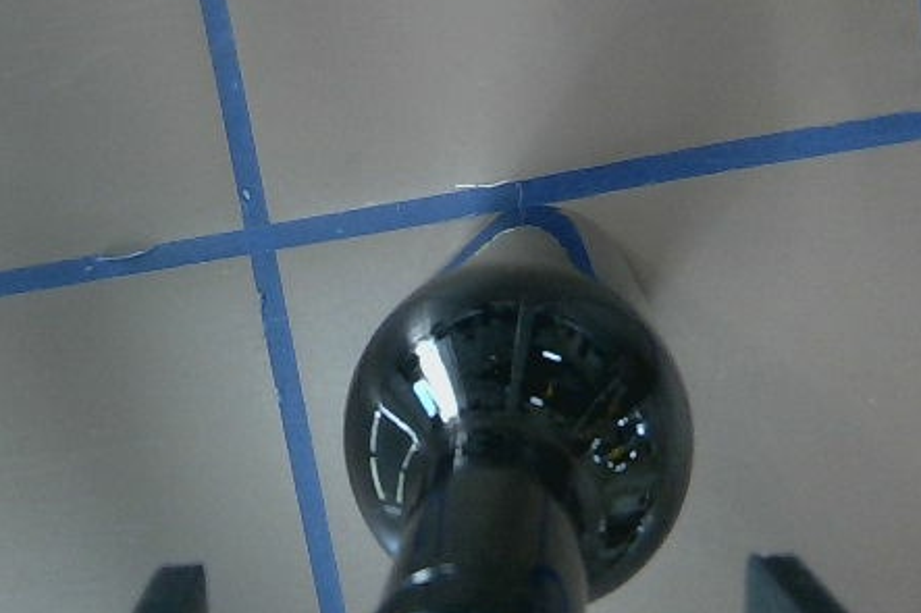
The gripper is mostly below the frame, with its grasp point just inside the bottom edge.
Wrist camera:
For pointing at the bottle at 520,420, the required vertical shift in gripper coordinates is up.
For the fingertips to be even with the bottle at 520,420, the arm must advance 1.0 cm.
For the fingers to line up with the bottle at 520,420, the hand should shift 0.9 cm to the right.
